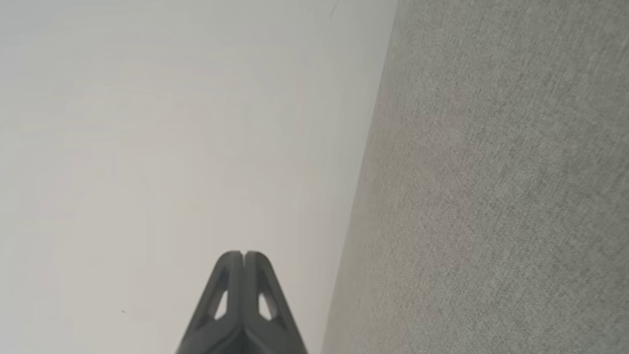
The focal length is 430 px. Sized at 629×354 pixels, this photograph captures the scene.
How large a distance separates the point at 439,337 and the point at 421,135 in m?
0.123

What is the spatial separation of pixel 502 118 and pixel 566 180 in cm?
4.6

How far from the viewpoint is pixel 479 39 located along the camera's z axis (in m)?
0.230

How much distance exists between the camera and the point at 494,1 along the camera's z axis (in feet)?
0.716

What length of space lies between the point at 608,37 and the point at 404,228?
0.175 m

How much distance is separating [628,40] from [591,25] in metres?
0.016

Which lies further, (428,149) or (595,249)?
(428,149)

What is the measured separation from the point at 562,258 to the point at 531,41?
88 mm

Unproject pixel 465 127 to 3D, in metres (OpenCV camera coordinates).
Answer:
(0.077, -0.025, 0.238)

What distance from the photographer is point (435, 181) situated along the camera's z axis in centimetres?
26.7

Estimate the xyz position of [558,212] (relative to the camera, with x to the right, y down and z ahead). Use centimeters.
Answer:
(9.1, 1.4, 17.7)

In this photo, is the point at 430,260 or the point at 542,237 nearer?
the point at 542,237

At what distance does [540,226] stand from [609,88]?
5.7 cm

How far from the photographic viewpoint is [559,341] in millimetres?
175

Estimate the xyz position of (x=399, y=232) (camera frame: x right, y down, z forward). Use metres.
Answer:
(0.059, 0.040, 0.317)

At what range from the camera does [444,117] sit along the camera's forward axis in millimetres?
261

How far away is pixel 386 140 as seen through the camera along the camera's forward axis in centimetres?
35.1

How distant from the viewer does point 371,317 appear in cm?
37.4

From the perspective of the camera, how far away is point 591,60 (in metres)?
0.164

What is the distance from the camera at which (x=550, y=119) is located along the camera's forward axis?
182mm
